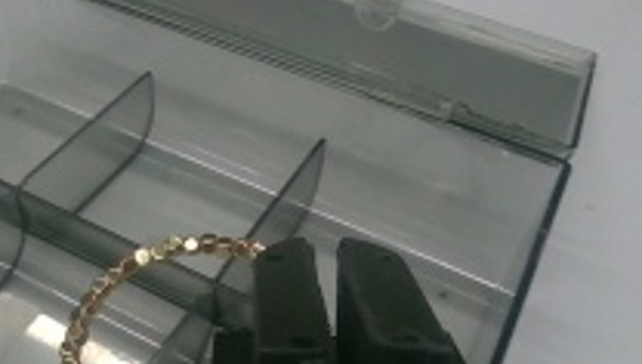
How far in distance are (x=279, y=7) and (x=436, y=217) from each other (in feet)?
0.433

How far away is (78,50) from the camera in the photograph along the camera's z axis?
21.7 centimetres

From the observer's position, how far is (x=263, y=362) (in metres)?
0.071

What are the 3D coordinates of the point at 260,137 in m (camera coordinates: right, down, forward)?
(-0.019, -0.013, 0.208)

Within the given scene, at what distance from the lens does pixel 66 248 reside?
0.568ft

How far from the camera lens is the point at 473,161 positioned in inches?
7.00

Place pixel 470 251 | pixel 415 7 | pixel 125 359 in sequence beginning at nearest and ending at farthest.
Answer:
pixel 125 359 < pixel 470 251 < pixel 415 7

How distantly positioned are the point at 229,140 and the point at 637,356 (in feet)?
0.428

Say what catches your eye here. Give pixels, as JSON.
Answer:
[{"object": "gold chain", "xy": [171, 288]}]

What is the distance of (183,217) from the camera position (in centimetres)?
19.5

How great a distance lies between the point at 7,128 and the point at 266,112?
3.46 inches

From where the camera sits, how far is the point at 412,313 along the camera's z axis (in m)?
0.079

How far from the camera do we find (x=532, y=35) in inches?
11.50

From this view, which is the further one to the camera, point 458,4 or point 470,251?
point 458,4

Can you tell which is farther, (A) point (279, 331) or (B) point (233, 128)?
(B) point (233, 128)

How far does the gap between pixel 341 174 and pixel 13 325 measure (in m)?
0.100

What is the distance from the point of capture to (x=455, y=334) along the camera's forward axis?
0.572 ft

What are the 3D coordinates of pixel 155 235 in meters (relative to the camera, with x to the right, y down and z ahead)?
(-0.048, 0.016, 0.190)
